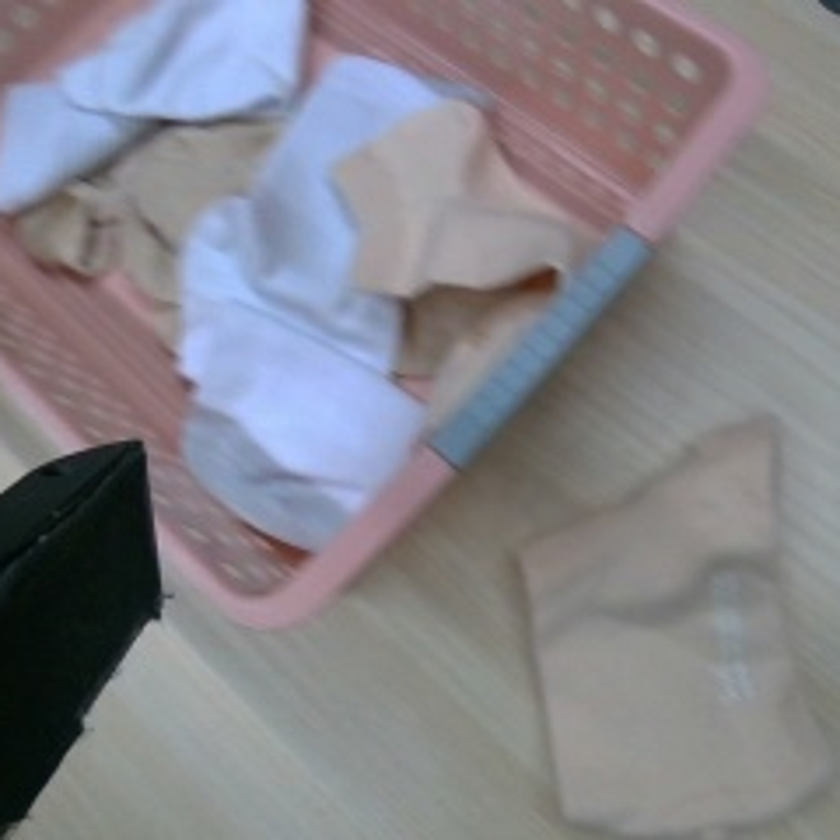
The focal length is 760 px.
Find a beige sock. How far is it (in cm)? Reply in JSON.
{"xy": [687, 743], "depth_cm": 24.6}
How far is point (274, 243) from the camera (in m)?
0.273
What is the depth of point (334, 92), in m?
0.302
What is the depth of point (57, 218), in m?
0.307
